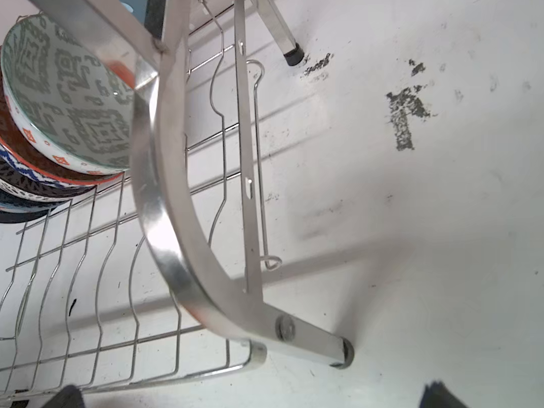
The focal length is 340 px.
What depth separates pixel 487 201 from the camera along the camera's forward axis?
191 millimetres

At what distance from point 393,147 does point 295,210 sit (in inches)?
2.98

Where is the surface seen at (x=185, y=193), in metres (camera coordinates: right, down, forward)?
(-0.026, -0.003, 0.101)

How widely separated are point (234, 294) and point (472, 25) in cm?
23.8

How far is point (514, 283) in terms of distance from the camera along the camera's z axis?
0.17 metres

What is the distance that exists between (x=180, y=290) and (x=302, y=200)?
15.8cm

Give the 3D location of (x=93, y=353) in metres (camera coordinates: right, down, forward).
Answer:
(-0.156, 0.122, 0.287)

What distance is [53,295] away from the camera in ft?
1.13

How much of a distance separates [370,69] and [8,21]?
0.46 metres

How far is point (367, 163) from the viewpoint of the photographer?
0.23 meters

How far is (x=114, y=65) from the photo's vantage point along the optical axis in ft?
0.33

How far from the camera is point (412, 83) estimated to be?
0.24m

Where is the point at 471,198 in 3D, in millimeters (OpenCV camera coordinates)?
(110, -3, 195)

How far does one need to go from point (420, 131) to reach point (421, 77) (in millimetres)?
41

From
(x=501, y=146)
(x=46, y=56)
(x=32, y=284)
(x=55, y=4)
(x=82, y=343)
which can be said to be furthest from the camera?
(x=32, y=284)

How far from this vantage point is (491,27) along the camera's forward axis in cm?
22.9

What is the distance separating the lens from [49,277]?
35.6 centimetres

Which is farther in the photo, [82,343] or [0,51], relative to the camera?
[82,343]

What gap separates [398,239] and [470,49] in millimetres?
129

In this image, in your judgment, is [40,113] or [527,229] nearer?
[527,229]

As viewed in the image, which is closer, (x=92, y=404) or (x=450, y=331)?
(x=450, y=331)

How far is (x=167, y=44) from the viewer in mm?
114

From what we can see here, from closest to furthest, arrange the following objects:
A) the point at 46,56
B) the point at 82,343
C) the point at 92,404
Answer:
the point at 46,56, the point at 92,404, the point at 82,343
